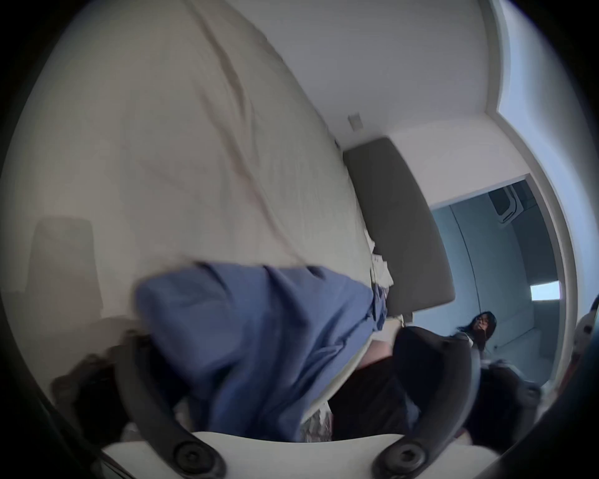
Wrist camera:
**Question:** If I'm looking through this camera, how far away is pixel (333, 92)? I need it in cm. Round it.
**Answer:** 101 centimetres

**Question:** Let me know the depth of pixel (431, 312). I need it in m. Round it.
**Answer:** 2.30 metres

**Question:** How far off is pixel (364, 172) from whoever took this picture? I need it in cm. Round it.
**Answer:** 135 centimetres

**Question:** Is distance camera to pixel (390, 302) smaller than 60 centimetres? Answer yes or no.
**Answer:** No

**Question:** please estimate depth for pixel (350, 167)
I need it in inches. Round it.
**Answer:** 56 inches

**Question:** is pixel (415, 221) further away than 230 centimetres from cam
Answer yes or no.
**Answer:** No

